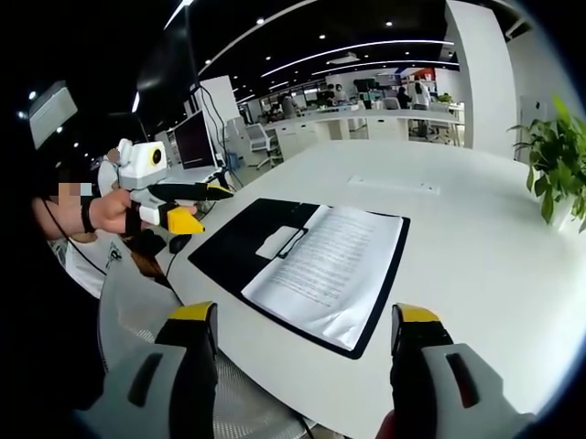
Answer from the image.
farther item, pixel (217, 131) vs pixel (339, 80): pixel (339, 80)
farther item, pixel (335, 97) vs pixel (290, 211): pixel (335, 97)
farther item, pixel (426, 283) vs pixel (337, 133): pixel (337, 133)
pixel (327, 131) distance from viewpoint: 2.8 meters
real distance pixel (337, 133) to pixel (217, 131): 2.5 meters
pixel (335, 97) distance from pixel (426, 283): 5.6 meters
